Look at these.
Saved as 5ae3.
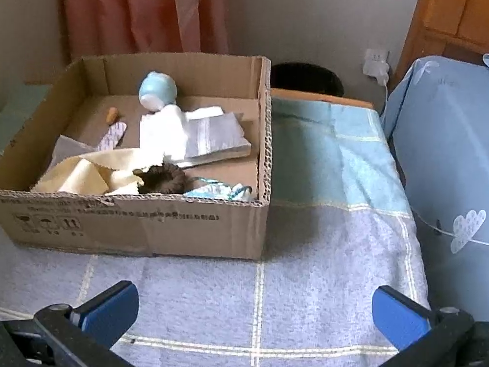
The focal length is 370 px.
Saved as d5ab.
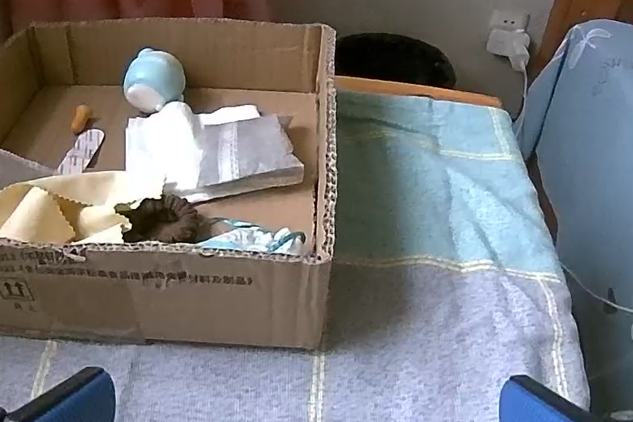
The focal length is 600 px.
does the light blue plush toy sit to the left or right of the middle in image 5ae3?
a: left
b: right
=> a: left
